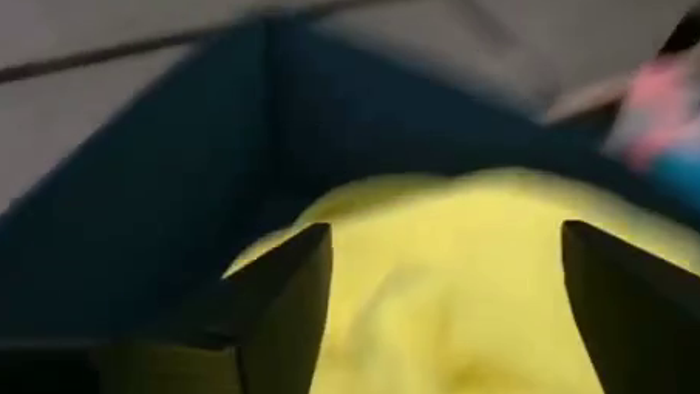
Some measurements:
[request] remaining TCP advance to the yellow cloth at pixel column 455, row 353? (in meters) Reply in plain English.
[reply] The along-axis distance from the fingertips to the yellow cloth at pixel column 455, row 353 works out to 0.097 meters.
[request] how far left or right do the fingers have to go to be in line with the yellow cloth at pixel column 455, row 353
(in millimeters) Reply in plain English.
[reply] The lateral move that lines the hand up with the yellow cloth at pixel column 455, row 353 is 12 millimeters right.
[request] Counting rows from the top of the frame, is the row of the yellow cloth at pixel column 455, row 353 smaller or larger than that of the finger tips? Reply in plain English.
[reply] The row number is larger for the yellow cloth at pixel column 455, row 353.
